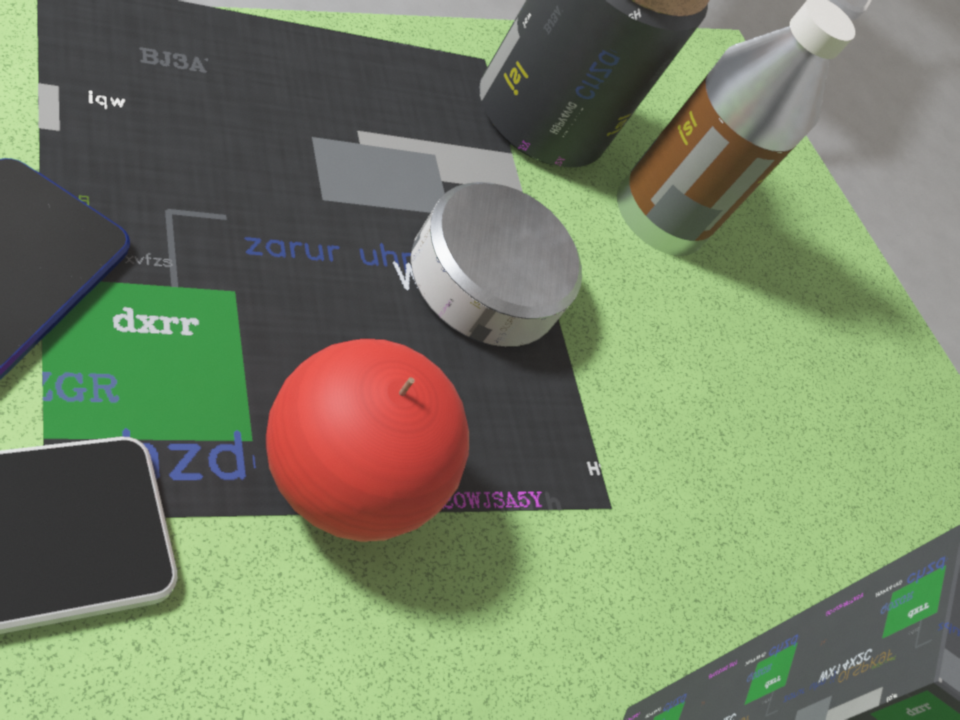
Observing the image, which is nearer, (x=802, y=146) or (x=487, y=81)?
(x=487, y=81)

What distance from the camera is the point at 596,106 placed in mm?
611

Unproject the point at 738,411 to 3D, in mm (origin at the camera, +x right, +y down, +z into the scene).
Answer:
(144, 29, 613)

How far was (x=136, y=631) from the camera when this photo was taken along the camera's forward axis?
16.27 inches

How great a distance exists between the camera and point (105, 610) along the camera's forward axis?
407 mm

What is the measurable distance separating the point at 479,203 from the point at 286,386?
0.170 m

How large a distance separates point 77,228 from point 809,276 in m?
0.447

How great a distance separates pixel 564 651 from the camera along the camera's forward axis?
486 mm

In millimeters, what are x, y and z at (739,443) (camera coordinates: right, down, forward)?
(141, 45, 600)

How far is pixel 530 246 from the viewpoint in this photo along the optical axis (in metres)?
0.560

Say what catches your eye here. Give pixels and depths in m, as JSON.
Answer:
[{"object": "can", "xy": [496, 264], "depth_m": 0.543}]

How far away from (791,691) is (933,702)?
0.066 metres

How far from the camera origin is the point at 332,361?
1.420ft

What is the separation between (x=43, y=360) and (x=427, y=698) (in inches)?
8.25

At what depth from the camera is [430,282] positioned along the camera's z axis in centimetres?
54.5

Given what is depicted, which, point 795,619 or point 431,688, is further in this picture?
point 431,688

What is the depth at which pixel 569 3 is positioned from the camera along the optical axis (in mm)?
574

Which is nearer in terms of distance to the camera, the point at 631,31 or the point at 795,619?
the point at 795,619
